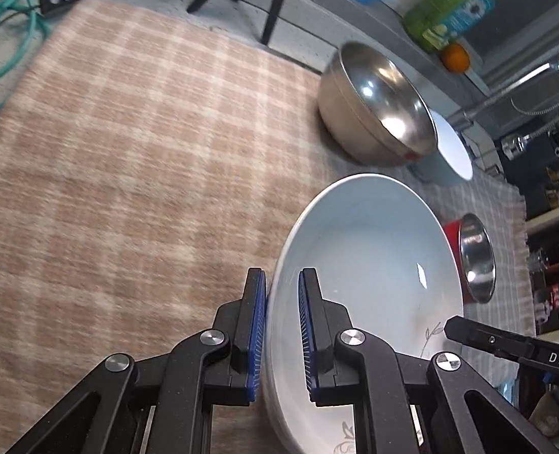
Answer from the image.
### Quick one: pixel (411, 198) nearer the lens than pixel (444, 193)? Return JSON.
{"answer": true}

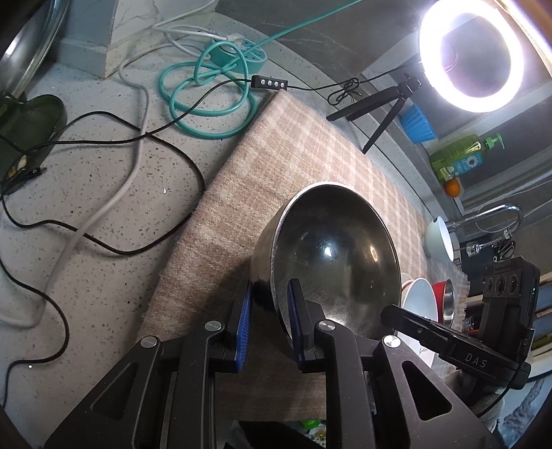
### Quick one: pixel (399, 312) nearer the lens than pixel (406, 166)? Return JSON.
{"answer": true}

